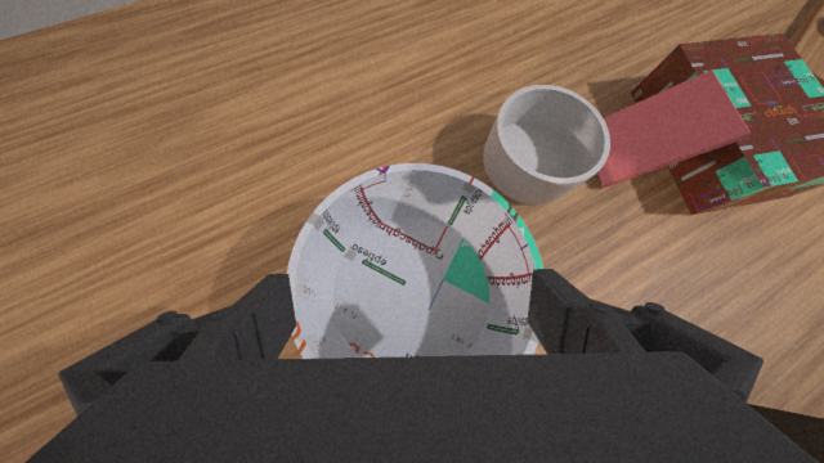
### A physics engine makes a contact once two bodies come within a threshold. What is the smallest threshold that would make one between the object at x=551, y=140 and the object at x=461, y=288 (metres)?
0.032

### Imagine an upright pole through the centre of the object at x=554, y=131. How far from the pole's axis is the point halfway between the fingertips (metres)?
0.140

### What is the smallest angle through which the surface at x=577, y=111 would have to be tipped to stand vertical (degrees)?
2

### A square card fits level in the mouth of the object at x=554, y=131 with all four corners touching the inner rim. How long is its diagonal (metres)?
0.065

